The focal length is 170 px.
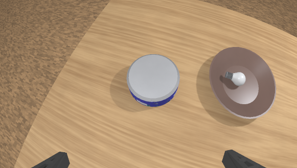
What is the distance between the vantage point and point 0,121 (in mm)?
1122

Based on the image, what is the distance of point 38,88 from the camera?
1245mm

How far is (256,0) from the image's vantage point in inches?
63.03

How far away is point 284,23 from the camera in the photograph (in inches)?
56.89

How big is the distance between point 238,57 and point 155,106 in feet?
0.617

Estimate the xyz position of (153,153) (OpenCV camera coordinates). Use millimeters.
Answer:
(8, 109, 248)

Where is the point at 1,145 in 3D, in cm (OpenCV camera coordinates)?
(-128.3, 57.7, 102.8)

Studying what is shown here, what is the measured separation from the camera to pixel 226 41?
12.94 inches

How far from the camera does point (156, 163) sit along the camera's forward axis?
241 millimetres

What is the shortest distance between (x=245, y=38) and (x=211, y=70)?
0.147 metres

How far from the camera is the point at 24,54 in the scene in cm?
141.6

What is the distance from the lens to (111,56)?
0.324 m

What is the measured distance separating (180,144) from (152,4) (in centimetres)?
31.9

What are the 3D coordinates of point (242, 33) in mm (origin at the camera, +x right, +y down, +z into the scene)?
(218, -113, 337)

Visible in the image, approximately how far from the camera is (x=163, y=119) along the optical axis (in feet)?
0.886

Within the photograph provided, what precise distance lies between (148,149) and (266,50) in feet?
1.064
